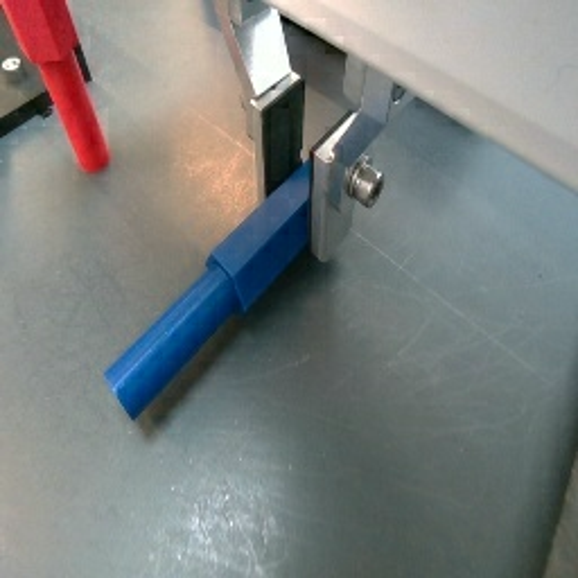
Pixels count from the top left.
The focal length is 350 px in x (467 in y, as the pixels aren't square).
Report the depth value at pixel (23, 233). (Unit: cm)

Somewhere near 16.0 cm.

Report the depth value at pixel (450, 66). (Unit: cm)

Somewhere near 6.4 cm.

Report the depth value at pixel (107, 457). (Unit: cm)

Somewhere near 11.7 cm.

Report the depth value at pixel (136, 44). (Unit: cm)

Somewhere near 23.4 cm.

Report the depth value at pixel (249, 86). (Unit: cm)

Somewhere near 13.1 cm.

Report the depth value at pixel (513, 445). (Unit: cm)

Somewhere near 12.0 cm.

